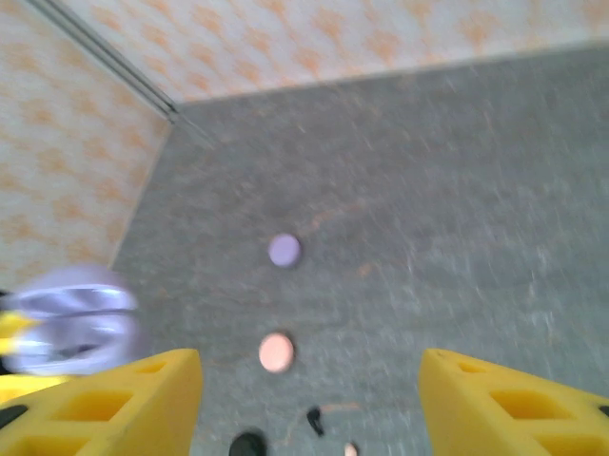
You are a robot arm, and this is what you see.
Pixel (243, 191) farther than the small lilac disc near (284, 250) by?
116 millimeters.
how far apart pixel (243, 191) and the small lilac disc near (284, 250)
172 millimeters.
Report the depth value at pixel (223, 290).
601 millimeters.
